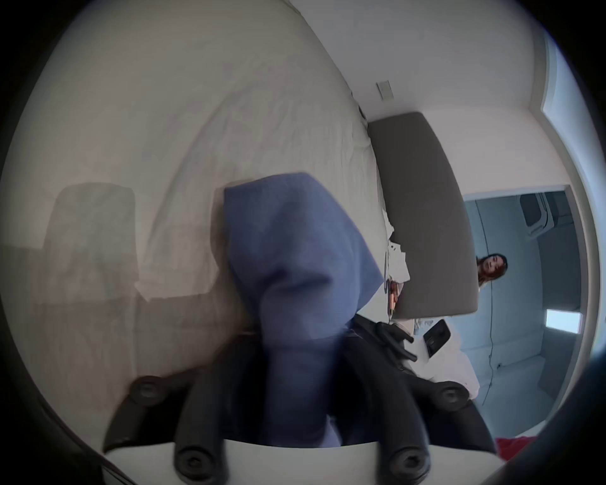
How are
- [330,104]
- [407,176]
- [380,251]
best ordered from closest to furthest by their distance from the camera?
[330,104], [380,251], [407,176]

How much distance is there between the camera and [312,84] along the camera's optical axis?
0.253 metres

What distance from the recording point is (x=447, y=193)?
0.802 m

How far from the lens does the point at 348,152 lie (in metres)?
0.383

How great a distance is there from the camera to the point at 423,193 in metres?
0.885

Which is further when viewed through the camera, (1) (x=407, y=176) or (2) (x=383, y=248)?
(1) (x=407, y=176)

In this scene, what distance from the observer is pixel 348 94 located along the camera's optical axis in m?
0.688

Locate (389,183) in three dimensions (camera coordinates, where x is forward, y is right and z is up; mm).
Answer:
(1019, 545, 380)

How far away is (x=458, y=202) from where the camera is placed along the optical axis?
756mm

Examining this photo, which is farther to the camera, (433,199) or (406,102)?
(406,102)

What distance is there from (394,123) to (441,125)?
1.300ft

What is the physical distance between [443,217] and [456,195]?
6.72 inches

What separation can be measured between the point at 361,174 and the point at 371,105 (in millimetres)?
1140

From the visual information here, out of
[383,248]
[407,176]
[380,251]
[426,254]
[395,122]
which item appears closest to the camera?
[380,251]

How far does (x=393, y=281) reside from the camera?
32.50 inches

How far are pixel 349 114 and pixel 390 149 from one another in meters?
0.737

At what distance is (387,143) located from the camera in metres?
1.082

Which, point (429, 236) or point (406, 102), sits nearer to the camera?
point (429, 236)

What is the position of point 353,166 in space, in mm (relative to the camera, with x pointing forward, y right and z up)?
(402, 122, 188)

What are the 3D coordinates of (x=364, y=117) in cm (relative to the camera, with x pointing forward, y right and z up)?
(108.6, 45.5, 94.8)

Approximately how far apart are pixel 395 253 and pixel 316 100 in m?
0.822

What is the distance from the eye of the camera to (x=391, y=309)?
76.6 centimetres

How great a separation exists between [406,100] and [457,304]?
1453 mm
